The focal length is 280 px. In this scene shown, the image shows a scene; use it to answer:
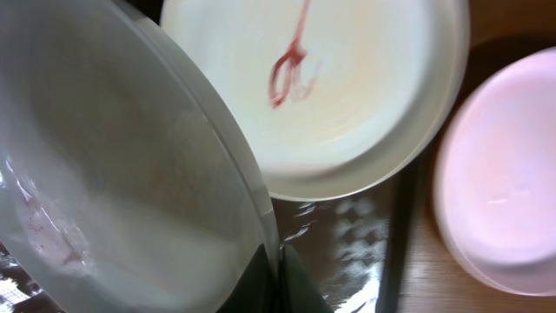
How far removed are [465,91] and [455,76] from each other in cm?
2.1

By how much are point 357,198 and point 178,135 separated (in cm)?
16.0

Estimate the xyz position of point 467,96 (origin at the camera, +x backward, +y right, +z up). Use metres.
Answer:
(-0.216, 0.149, 0.046)

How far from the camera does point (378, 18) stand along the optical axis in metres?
0.192

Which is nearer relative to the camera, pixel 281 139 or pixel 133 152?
pixel 133 152

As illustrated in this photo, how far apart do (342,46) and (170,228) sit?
16.0 cm

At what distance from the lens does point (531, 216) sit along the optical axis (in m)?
0.233

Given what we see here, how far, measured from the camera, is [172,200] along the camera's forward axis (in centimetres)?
10.8

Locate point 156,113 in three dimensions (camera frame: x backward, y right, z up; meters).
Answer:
(-0.095, -0.040, 0.014)

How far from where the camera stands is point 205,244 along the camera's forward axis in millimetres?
112

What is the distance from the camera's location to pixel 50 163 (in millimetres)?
115

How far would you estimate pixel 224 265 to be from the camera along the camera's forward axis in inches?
4.45

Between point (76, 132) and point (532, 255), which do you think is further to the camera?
point (532, 255)

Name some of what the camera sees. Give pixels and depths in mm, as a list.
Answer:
- white plate [365, 78]: 200 mm
- pale mint green plate [114, 174]: 110 mm
- dark brown tray [365, 235]: 221 mm

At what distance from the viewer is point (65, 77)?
0.322 ft

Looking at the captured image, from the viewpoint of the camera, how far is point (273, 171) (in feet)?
0.669

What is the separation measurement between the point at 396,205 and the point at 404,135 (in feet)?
0.190

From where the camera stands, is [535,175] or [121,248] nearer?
[121,248]
